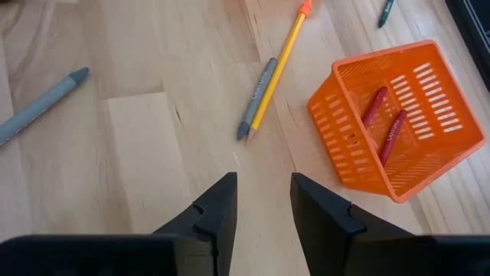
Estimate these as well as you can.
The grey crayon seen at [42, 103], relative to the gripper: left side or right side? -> left
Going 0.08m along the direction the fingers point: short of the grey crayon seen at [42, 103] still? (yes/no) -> No
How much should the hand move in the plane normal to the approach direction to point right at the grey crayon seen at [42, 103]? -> Left: 0.136m, up: 0.023m
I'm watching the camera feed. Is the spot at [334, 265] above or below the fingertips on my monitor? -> Below
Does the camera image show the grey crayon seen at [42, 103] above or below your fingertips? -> Above
